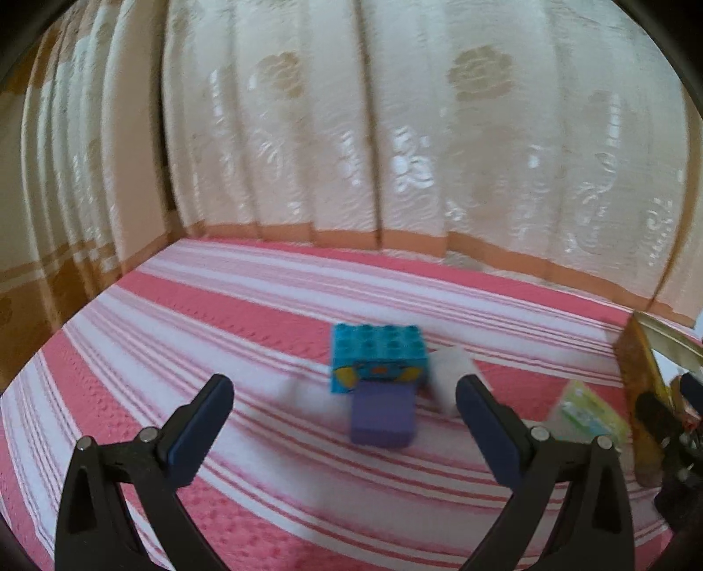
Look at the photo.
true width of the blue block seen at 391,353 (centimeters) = 4
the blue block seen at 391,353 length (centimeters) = 6
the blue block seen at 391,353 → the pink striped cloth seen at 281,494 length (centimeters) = 11
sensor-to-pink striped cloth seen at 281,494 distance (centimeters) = 12
